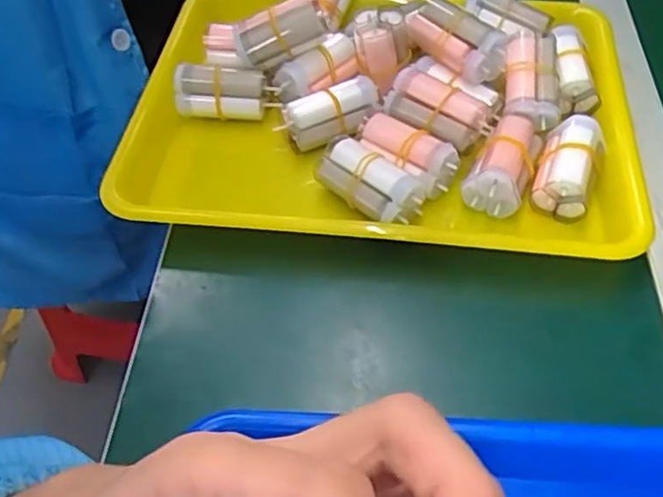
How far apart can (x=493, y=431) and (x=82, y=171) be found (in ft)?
1.79

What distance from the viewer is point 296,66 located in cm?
46.3

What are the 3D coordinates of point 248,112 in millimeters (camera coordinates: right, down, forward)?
(-60, -98, 467)

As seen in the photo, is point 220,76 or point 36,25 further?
point 36,25

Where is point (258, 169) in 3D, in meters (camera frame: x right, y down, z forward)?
(-0.055, -0.059, 0.487)

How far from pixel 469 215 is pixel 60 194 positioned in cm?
48.1

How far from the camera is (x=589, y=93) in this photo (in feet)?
1.48

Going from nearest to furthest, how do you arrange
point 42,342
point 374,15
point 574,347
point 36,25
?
point 574,347
point 374,15
point 36,25
point 42,342

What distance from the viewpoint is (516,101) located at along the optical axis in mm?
429

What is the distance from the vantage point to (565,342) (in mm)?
395

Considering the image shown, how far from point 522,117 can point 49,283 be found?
0.64 meters

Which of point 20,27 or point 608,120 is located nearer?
point 608,120

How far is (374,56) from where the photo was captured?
18.66 inches

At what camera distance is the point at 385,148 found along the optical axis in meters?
0.42

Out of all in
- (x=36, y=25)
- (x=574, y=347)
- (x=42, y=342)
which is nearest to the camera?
(x=574, y=347)

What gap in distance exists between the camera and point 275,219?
392mm

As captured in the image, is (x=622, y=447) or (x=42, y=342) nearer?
(x=622, y=447)

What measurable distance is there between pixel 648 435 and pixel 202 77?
352 millimetres

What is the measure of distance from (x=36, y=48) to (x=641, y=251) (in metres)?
0.56

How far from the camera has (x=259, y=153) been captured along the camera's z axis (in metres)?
0.48

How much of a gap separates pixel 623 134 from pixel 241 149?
0.892ft

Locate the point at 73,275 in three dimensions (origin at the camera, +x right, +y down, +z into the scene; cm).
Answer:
(-32.5, 3.4, 82.2)

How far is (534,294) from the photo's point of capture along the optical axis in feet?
1.32
